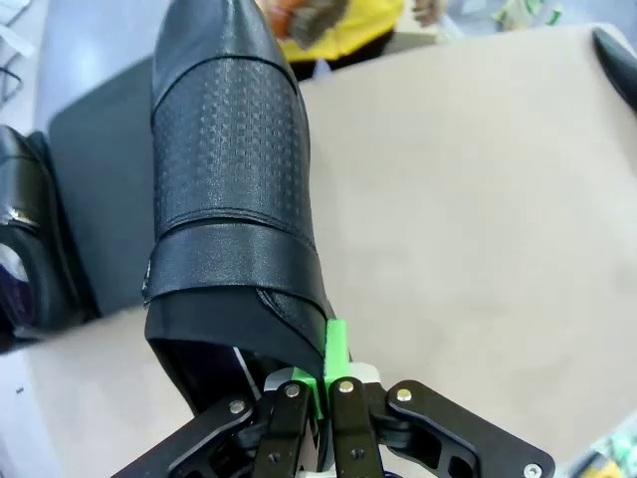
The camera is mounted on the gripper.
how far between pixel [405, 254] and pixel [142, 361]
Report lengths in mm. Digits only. 352
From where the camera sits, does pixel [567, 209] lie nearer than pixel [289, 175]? no
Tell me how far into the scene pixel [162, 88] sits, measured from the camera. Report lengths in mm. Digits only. 138
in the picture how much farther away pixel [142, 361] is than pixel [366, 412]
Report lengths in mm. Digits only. 315
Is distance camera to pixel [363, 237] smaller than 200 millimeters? no
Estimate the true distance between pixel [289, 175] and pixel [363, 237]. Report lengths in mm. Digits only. 288
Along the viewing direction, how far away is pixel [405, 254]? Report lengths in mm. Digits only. 403
